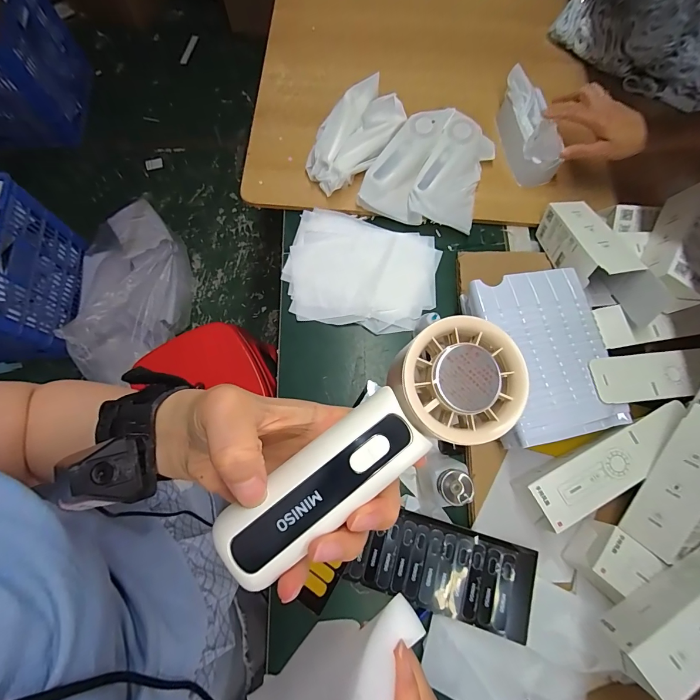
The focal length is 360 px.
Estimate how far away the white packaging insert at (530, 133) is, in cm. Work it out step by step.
Edges: (508, 73), (553, 177)
Actual size ≈ 20.5 cm
Size in the image = √((553 − 508)² + (177 − 73)²) = 113 px
Depth = focal length × actual size ÷ size in the image = 360 × 20.5 ÷ 113 = 65.3 cm
